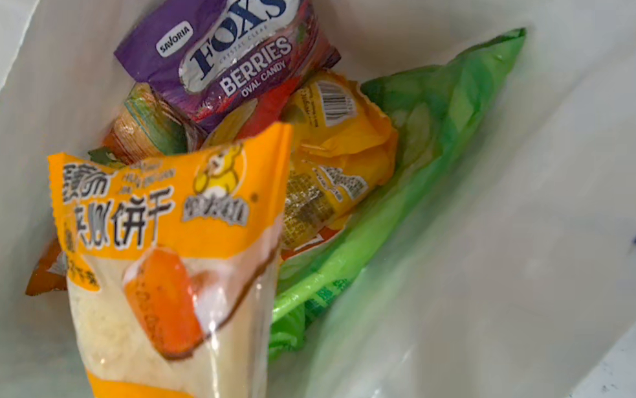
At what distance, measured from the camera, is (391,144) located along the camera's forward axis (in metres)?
0.275

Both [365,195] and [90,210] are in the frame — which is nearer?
[90,210]

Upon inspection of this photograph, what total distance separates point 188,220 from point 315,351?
0.555 feet

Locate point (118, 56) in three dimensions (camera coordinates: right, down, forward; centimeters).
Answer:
(-11.2, -7.4, 22.3)

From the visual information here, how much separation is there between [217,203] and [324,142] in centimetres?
19.3

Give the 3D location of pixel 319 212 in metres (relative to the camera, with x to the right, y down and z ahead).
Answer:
(-0.002, 0.008, 0.260)

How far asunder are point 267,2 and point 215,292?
0.216m

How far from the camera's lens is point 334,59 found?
1.114ft

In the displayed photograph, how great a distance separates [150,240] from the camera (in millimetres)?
91

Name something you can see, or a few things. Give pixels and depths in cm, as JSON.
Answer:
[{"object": "green packet", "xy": [415, 185], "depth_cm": 22.0}, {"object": "big orange-yellow packet", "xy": [166, 253], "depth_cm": 8.7}]

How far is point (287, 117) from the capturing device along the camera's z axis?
291 millimetres

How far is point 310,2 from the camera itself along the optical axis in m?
0.282

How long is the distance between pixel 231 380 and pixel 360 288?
6.22 inches

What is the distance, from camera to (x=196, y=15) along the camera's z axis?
9.52 inches

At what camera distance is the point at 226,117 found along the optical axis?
291mm

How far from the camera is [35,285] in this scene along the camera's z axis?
23.9cm
